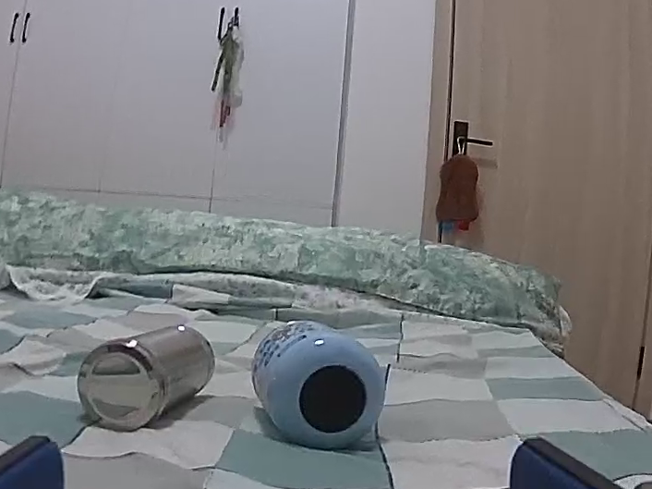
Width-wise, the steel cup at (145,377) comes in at 57mm.
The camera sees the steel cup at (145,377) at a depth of 442mm.
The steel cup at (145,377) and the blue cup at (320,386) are 115mm apart.
